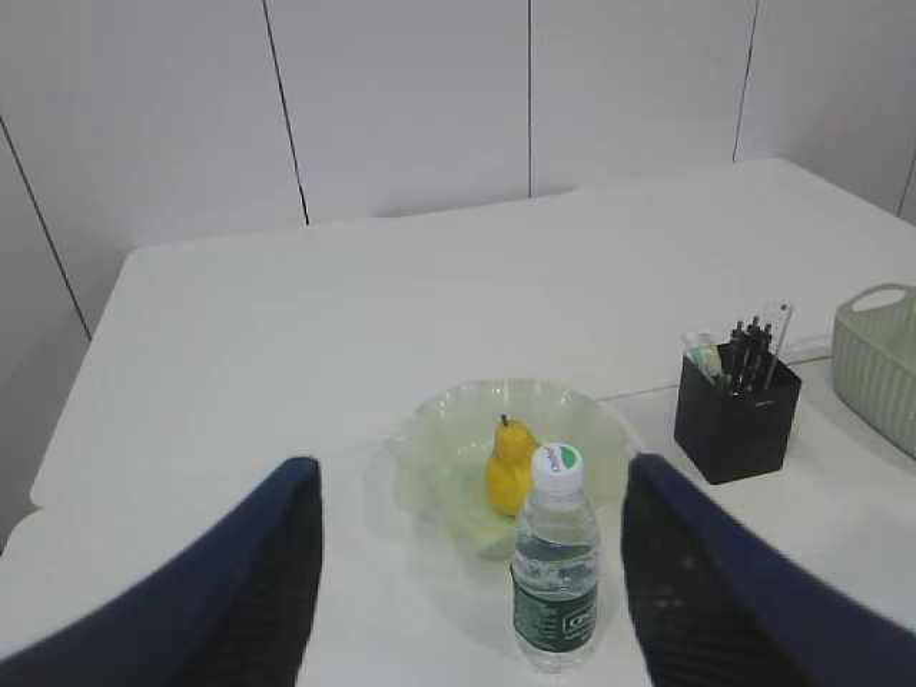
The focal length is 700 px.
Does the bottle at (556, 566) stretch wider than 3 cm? Yes.
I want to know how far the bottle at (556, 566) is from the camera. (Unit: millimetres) 454 mm.
